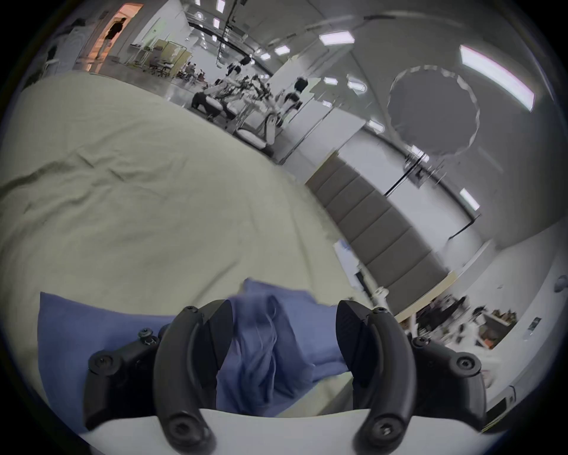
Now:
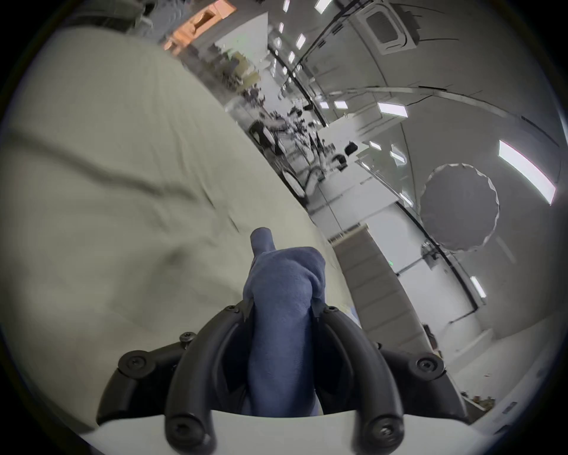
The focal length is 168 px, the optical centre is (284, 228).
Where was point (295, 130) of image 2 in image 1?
[240, 87]
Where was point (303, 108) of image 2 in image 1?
[241, 63]
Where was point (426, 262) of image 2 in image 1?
[411, 181]
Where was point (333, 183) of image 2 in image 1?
[294, 126]
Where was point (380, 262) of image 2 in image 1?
[361, 183]
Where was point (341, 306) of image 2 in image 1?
[325, 241]
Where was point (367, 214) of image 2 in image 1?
[338, 145]
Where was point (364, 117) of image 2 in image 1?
[309, 55]
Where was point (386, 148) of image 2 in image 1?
[342, 80]
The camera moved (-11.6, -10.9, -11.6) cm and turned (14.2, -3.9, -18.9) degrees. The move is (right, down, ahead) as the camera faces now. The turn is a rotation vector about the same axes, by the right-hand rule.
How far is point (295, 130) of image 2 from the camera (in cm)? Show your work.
Same point in image 1: (240, 87)
Lens distortion: too large to triangulate
Depth by eye ≈ 343.6 cm
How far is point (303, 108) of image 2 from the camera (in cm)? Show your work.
Same point in image 1: (241, 63)
Lens distortion: too large to triangulate
Depth by eye ≈ 325.7 cm
